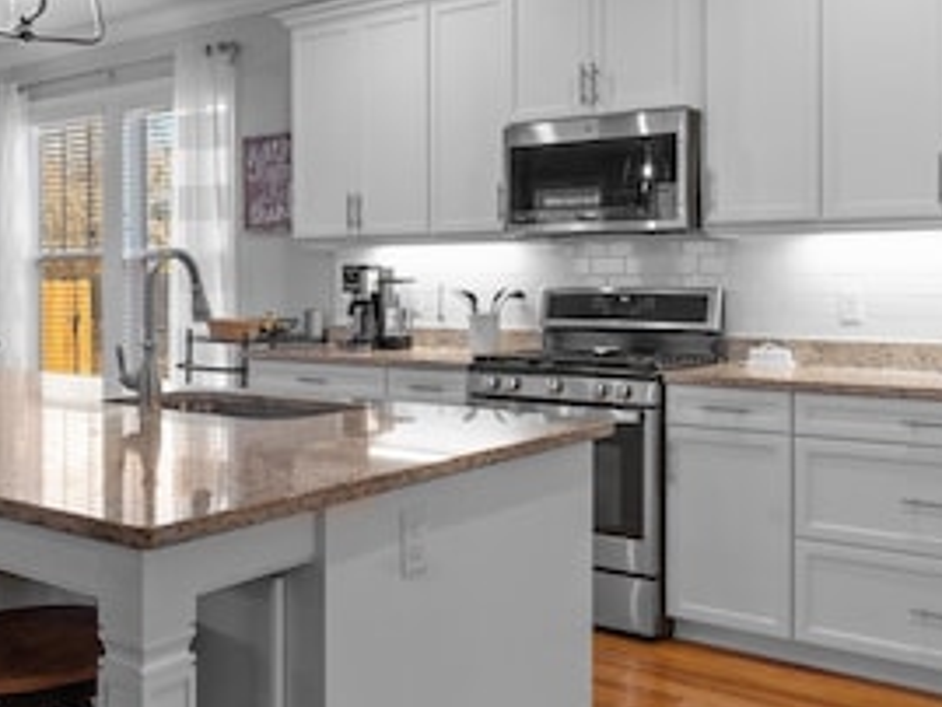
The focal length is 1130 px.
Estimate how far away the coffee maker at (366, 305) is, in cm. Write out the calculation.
Edges: (369, 263), (362, 347)
Real size ≈ 38.0 cm
Size in the image = √((369 - 362)² + (347 - 263)²) = 84 px
Distance from the camera = focal length × real size / size in the image = 1130 × 38.0 / 84 = 511.2 cm
